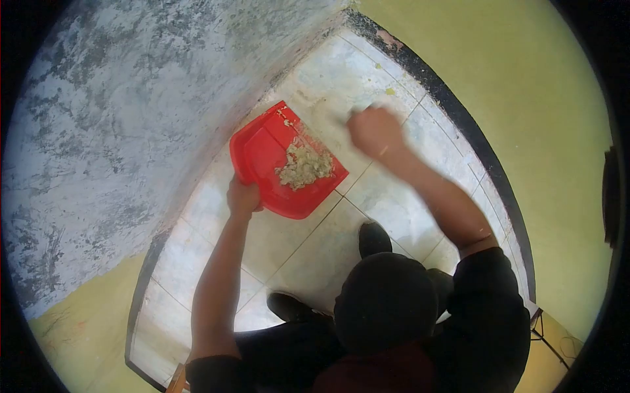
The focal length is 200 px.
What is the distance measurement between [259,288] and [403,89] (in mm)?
826

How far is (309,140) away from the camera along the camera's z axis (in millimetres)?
540

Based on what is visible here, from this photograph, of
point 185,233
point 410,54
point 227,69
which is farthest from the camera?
point 185,233

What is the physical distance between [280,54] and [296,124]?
20.4cm

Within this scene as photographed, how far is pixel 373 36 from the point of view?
45.5 cm

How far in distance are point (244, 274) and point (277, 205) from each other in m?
0.31

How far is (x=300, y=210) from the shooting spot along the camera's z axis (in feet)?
1.61

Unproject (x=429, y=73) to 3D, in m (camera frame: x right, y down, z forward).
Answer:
(0.356, -0.372, 0.439)

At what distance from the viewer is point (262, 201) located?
50.6 cm

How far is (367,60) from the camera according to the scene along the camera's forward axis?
19.88 inches

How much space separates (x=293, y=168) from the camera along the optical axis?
1.781 feet

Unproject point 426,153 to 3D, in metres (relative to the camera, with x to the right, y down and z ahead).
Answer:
(0.376, -0.143, 0.566)

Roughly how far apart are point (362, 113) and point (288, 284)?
561 millimetres

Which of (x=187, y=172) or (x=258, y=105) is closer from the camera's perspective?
(x=187, y=172)

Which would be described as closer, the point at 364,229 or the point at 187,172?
the point at 187,172

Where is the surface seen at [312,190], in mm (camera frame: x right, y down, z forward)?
(5, -19, 546)

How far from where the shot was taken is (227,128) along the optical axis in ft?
1.64

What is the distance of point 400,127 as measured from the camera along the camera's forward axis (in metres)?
0.26

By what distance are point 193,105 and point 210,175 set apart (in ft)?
0.97

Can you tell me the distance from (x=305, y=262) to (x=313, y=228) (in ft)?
0.38

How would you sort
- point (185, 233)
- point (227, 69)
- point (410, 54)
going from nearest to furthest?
point (227, 69) < point (410, 54) < point (185, 233)

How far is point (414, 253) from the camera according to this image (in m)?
0.62

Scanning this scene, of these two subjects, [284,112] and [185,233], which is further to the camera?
[185,233]
